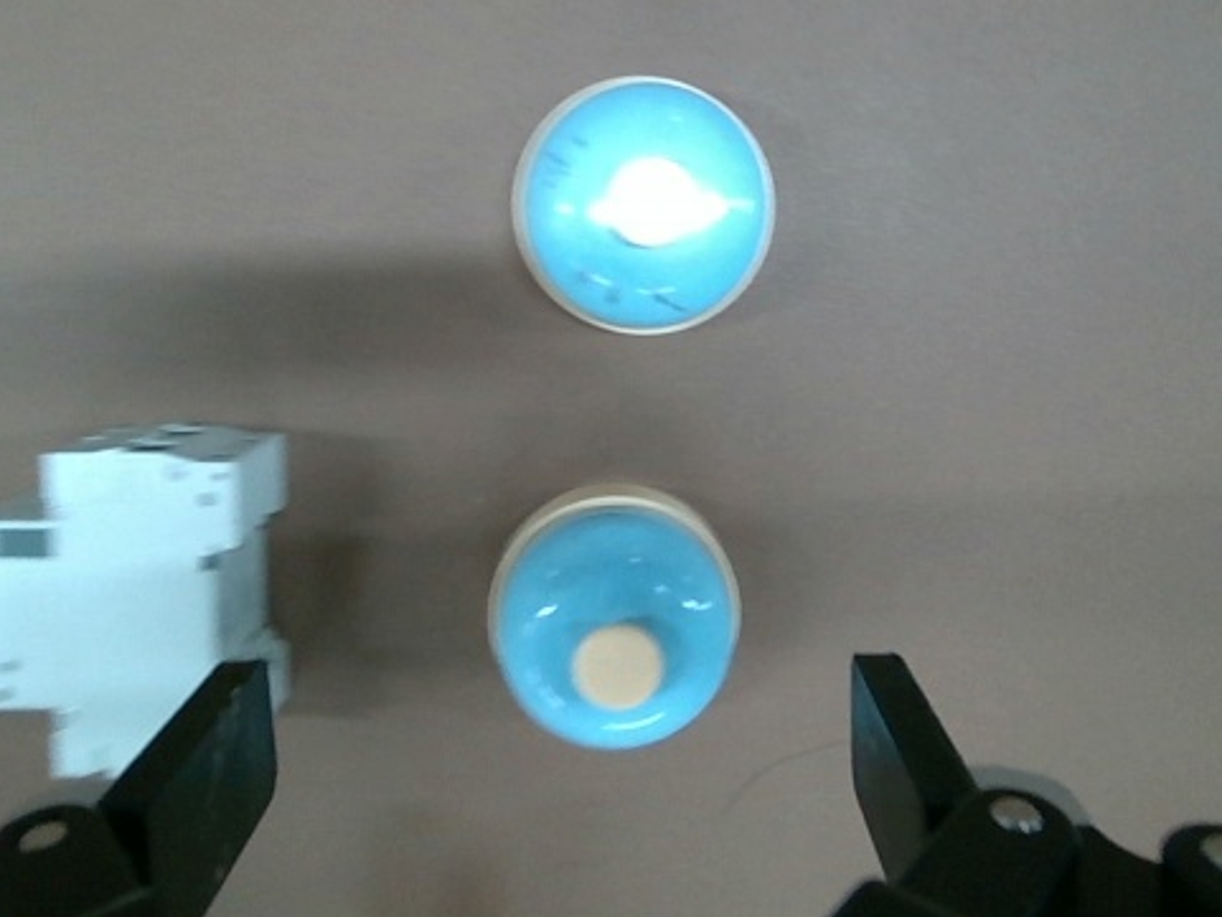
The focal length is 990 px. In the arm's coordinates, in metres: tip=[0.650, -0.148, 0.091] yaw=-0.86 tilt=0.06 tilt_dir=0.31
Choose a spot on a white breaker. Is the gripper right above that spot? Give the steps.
White breaker: pixel (110, 595)
Spot straight below the gripper: (571, 541)
Offset right in the image ≈ -0.107 m
Offset up in the image ≈ -0.008 m
Image right, in the arm's axes = (cos(yaw), sin(yaw)) = (cos(-0.86), sin(-0.86)) = (0.652, -0.758)
Image up, in the arm's axes = (-sin(yaw), cos(yaw)) = (0.758, 0.652)
Move = offset right × image right + offset up × image up = -0.107 × (0.652, -0.758) + (-0.008) × (0.758, 0.652) = (-0.076, 0.076) m
New position = tip + move = (0.650, -0.148) + (-0.076, 0.076) = (0.574, -0.072) m
Length of the move = √((-0.076)² + 0.076²) = 0.107 m
Lined up (within 0.02 m)? 0.107 ≥ 0.02, so no
